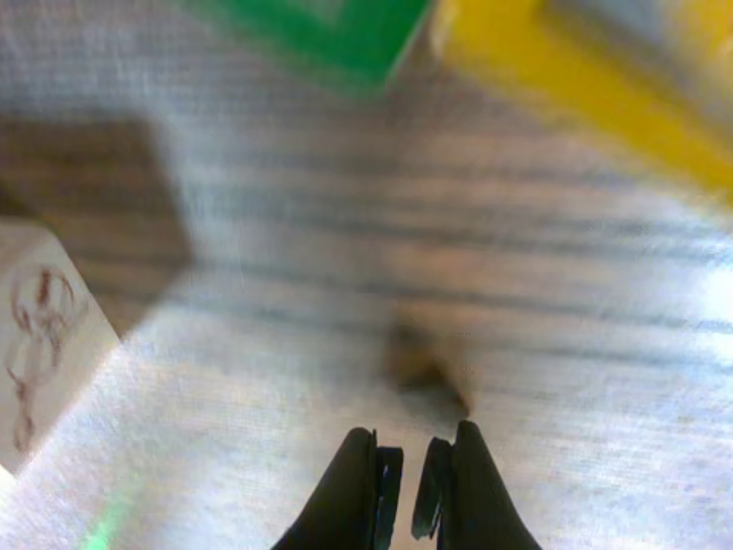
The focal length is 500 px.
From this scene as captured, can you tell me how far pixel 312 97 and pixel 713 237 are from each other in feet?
0.176

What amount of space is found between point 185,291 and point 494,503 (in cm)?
6.2

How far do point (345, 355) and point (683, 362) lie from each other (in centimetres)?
5.6

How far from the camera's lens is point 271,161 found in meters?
0.068

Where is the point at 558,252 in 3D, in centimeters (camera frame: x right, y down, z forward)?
(2.7, -0.3, 6.8)

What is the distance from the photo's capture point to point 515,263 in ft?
0.231

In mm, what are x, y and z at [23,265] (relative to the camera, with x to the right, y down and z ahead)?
(-56, -2, 81)

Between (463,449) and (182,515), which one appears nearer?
(463,449)

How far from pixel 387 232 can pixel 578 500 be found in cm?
8.0

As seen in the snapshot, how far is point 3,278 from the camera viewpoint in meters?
0.078

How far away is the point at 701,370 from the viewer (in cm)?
7.6

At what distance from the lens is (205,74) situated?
0.062 metres

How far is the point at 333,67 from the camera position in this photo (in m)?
0.058

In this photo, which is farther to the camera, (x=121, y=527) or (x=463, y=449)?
(x=121, y=527)

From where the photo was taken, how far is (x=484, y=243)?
7.0 centimetres

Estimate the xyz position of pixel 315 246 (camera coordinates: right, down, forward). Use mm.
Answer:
(-8, -4, 76)

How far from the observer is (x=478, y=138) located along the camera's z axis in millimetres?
60

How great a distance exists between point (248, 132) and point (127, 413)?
92 mm

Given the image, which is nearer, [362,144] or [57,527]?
[362,144]

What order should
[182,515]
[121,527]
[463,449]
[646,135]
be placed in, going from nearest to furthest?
[646,135] → [463,449] → [182,515] → [121,527]

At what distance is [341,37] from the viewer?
0.183 ft

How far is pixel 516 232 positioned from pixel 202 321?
0.198 feet

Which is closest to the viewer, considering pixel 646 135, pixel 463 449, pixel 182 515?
pixel 646 135
